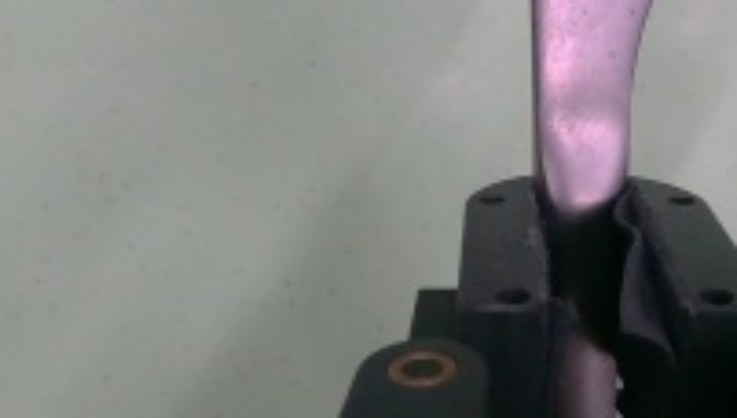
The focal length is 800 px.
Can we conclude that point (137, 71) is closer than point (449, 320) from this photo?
No

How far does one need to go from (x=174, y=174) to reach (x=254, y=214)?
14mm

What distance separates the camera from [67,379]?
136 millimetres

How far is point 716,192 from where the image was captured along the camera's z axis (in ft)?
0.486

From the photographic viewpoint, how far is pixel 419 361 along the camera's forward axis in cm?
7.8

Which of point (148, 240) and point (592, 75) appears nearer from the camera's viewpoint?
point (592, 75)

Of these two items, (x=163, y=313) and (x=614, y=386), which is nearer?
(x=614, y=386)

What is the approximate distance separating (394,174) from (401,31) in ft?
0.086

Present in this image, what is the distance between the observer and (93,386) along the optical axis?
0.136 metres

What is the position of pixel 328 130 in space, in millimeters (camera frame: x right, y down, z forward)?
(-6, -14, 145)

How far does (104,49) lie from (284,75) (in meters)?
0.029

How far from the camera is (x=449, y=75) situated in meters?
0.148

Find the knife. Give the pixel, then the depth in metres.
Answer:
(595, 60), 0.097 metres

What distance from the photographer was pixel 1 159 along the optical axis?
0.141 metres

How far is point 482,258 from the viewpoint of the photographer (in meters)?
0.090

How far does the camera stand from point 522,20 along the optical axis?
15.1 cm

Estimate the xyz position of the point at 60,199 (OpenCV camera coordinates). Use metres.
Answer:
(-0.048, -0.001, 0.141)

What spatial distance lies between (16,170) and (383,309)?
0.062 meters
